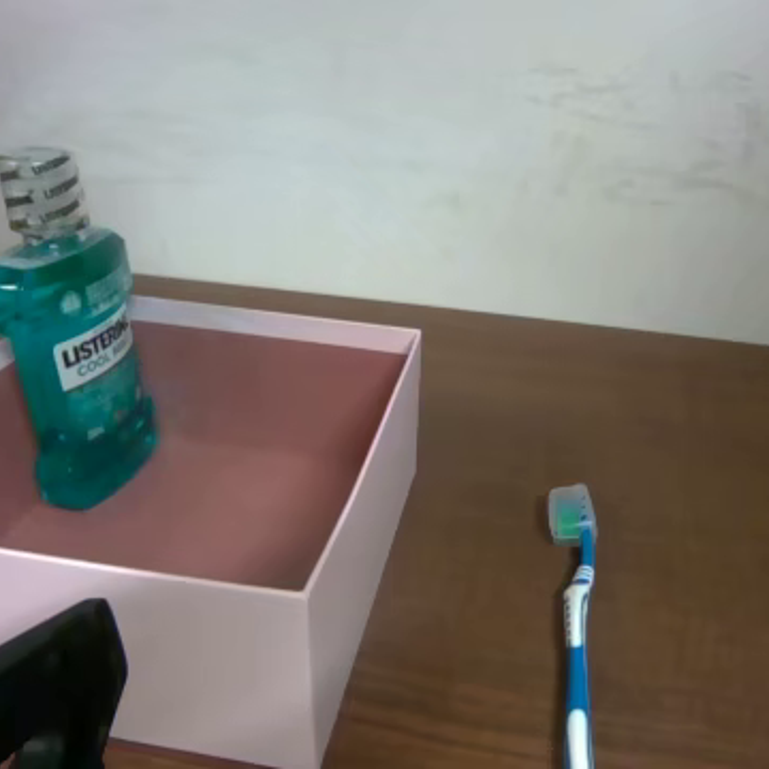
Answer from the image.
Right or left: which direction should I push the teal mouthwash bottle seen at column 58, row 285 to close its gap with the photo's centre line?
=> Right
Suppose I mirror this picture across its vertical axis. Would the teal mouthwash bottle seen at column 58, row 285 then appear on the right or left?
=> Right
